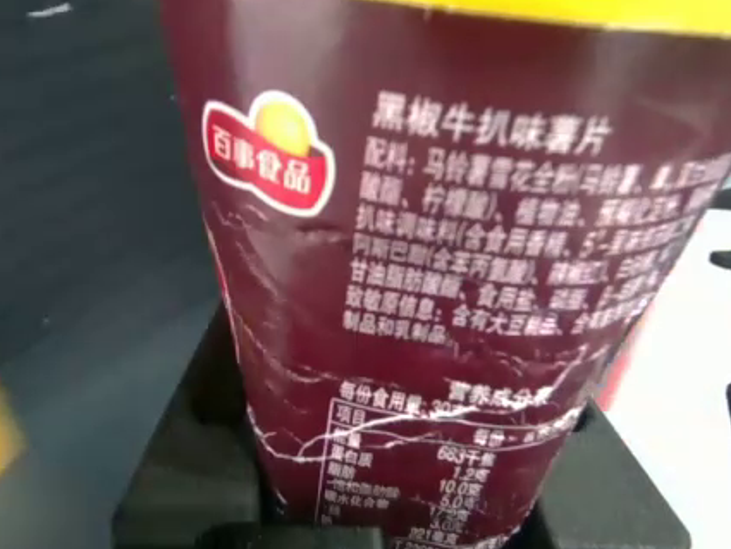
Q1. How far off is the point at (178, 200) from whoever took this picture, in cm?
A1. It's 48.2 cm away.

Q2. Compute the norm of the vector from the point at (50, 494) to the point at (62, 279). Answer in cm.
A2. Roughly 15.1 cm.

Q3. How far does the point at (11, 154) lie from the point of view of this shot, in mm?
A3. 339 mm or so.

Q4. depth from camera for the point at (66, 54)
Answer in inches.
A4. Roughly 13.8 in.

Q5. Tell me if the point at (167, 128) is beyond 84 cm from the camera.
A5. no

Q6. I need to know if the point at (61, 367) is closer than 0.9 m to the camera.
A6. yes

